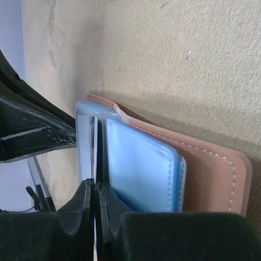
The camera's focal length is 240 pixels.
Question: So how far away from us is the blue pocket at (141, 168) in this picture in millimetres? Reply in plain English.
Answer: The distance between the lens and the blue pocket at (141, 168) is 106 mm.

Question: Robot, how far are your fingertips from the card at (95, 143) in millimetres? Reply in plain English.
Answer: Measured at the fingertips, my distance to the card at (95, 143) is 30 mm.

Question: How should I move, left or right, to get my gripper in line with the blue pocket at (141, 168)? Reply in plain English.
Answer: Compared with the jaws, the blue pocket at (141, 168) is off to the right.

